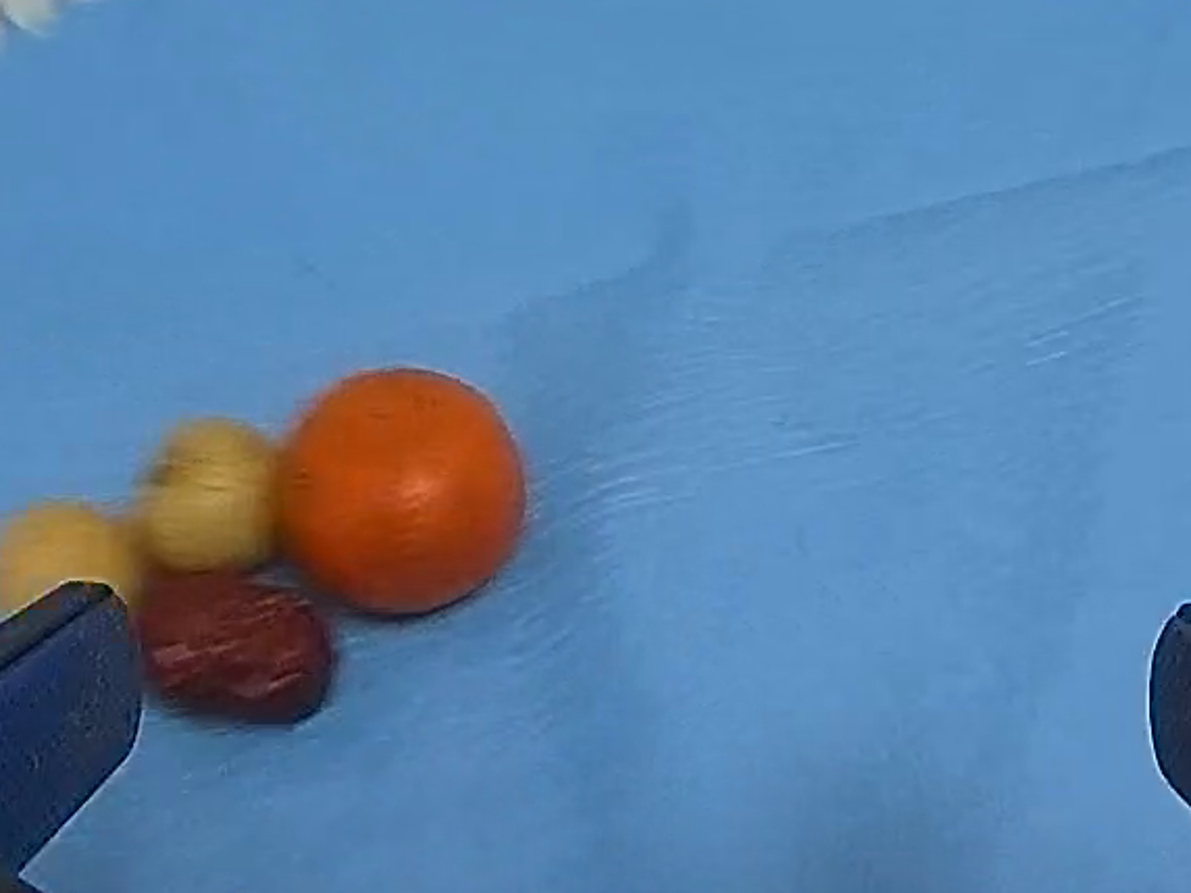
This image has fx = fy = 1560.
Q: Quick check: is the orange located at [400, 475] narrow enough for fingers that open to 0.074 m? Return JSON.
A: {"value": true}
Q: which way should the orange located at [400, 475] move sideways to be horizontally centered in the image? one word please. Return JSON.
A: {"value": "right"}
